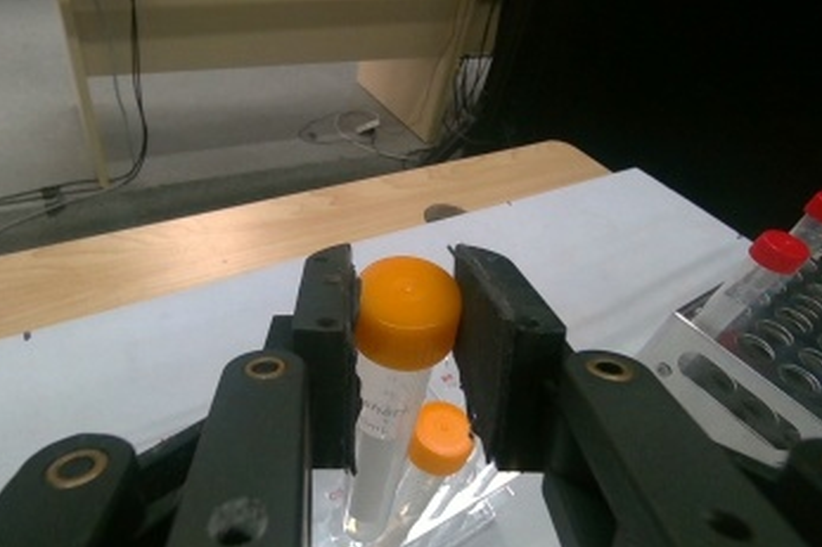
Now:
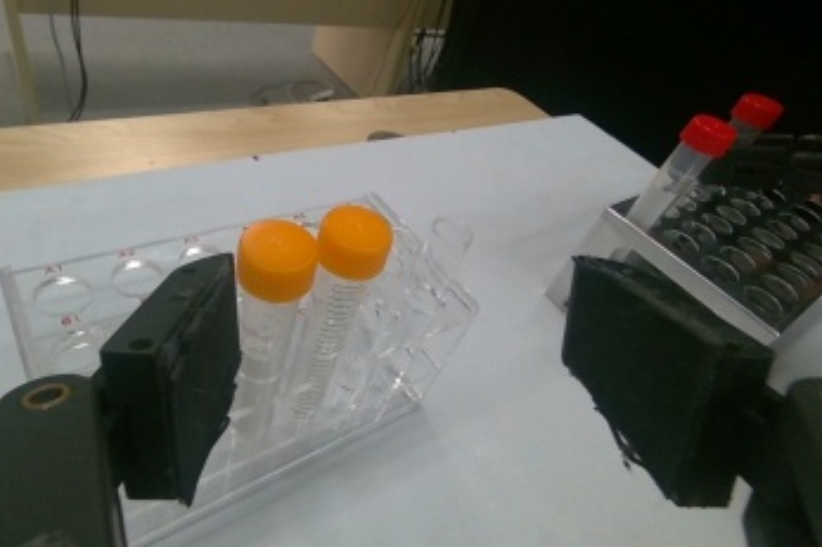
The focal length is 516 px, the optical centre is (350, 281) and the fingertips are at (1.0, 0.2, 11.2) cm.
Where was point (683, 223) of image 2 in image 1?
[756, 324]
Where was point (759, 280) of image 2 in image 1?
out of view
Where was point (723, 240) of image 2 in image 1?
[802, 341]
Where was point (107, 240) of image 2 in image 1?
[194, 358]
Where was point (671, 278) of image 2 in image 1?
[748, 390]
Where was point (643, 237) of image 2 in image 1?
[712, 344]
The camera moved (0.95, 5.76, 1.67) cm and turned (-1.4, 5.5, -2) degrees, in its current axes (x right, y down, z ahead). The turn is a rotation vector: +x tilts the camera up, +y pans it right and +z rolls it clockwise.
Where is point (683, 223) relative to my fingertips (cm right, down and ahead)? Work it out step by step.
Match in image 1: (756, 324)
Lens distortion: small
With the camera's turn undone = (756, 324) rotated by (1.4, -5.5, 2) degrees = (679, 321)
Shift in y = 321 − 223 = 98 px
Pixels from centre = 321 − 281 = 40 px
Depth = (focal length × move down − pixels from centre × move ahead) / shift = (516 × 5.76 − 40 × 1.67) / 98 = (2972.16 − 66.8) / 98 = 2905.36 / 98 = 29.6 cm
Right of the camera ≈ 19.3 cm
Down from the camera ≈ -3.4 cm
Offset = (right, down, depth) − fingertips = (19.3, -3.4, 29.6) − (1.0, 0.2, 11.2) = (18.3, -3.6, 18.4) cm
If I closed now, would that point be between the fingertips? no
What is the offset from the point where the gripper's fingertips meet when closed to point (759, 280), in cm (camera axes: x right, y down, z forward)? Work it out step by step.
Match in image 1: out of view, so can't triangulate
Estimated depth ≈ 26.8 cm
Right of the camera ≈ 21.5 cm
Down from the camera ≈ -0.1 cm
Offset = (right, down, depth) − fingertips = (21.5, -0.1, 26.8) − (1.0, 0.2, 11.2) = (20.5, -0.3, 15.6) cm
If I closed now, would that point be between the fingertips? no
